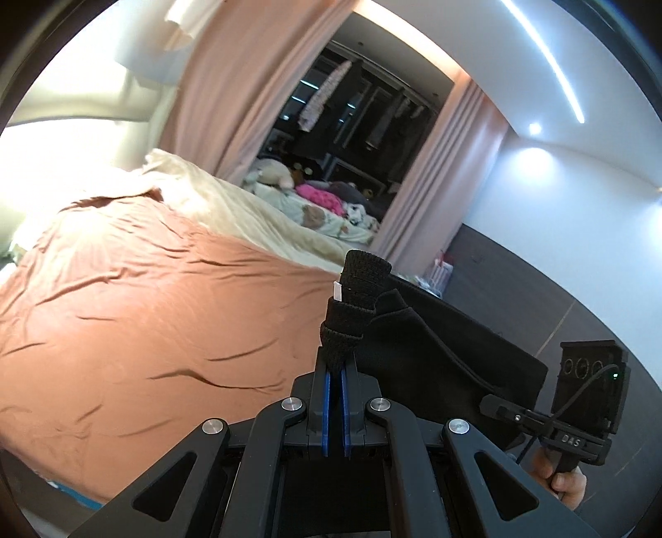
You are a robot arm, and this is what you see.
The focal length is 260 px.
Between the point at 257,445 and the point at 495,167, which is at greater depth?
point at 495,167

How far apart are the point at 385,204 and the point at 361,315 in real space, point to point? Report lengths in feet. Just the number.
8.0

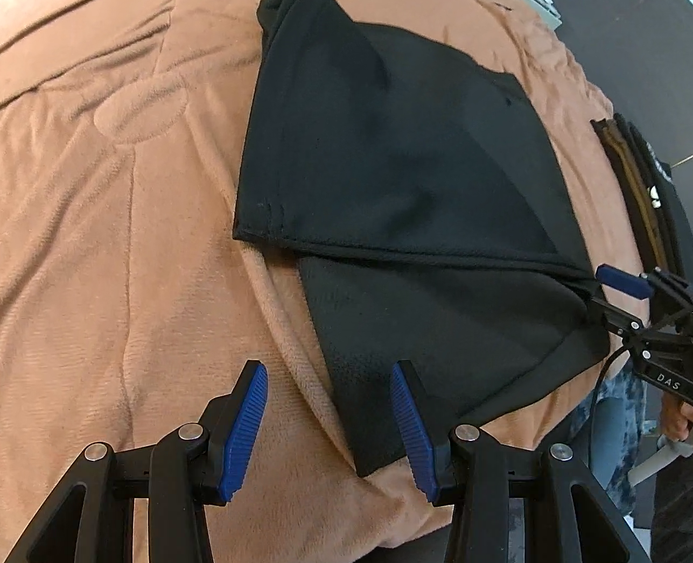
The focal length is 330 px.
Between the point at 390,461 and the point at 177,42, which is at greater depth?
point at 177,42

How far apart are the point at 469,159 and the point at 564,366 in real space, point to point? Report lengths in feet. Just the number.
0.5

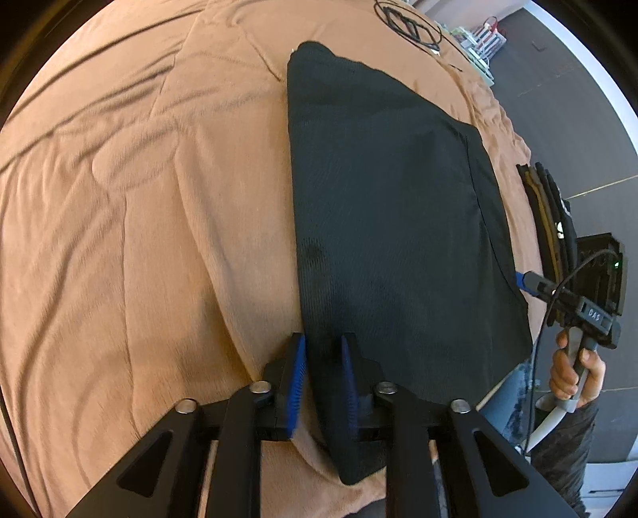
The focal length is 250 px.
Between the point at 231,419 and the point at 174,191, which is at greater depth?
point at 174,191

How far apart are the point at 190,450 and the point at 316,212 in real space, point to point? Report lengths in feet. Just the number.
0.4

